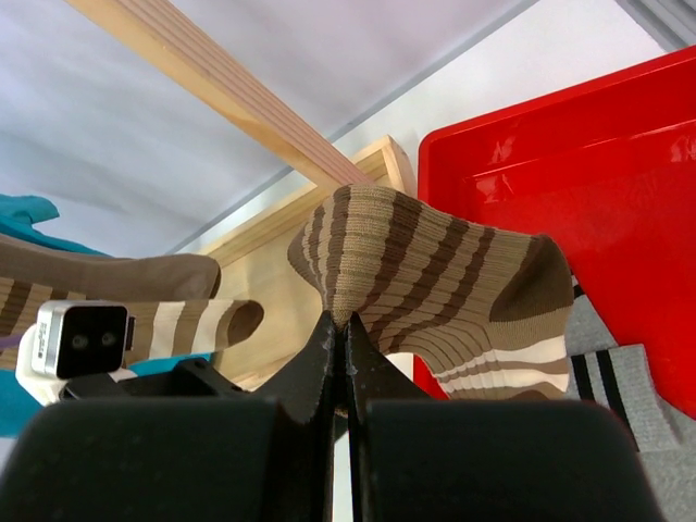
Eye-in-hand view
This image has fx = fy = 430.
### Tell me which of the spot at pixel column 655, row 103 and the spot at pixel column 126, row 21 is more distant from the lens. Return JSON.
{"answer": "spot at pixel column 655, row 103"}

### What depth would a depth sensor at the camera report for the spot at pixel column 243, row 62 in inches? A rough figure will do. Return JSON.
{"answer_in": 22}

### What depth does the camera see the spot at pixel column 550, row 78 at in inches? A rough figure will do. Return JSON.
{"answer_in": 19}

### Estimate the distance from the camera to the spot at pixel column 680, row 143. (in inches) A rough figure will do. Return JSON.
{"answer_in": 15}

